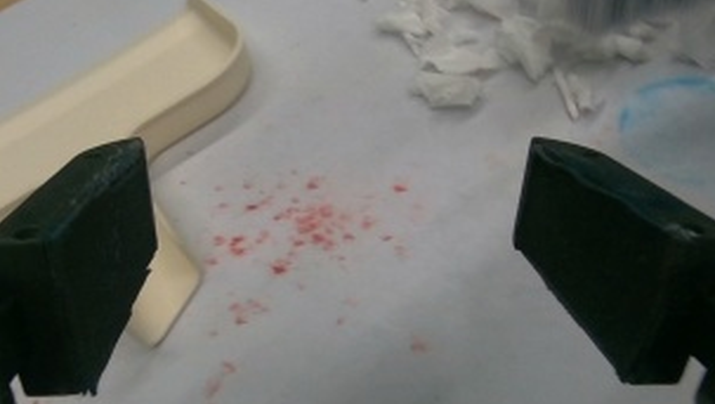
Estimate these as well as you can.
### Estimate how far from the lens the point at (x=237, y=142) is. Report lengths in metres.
0.213 m

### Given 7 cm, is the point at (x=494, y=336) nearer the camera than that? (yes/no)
no

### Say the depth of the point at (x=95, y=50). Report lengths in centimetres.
28.4 cm

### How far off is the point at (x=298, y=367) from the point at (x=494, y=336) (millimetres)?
56 mm

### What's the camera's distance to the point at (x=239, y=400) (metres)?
0.146 m

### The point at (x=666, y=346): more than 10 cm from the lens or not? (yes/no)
no

